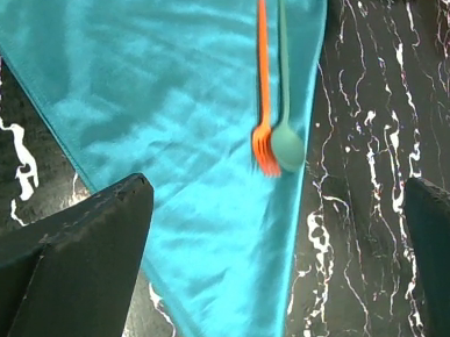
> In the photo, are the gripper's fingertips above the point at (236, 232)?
yes
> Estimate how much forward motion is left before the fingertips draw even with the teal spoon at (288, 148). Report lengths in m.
0.19 metres
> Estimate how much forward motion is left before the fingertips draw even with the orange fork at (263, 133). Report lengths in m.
0.19 metres
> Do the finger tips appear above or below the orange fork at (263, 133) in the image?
below
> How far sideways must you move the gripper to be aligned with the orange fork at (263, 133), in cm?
left by 2 centimetres
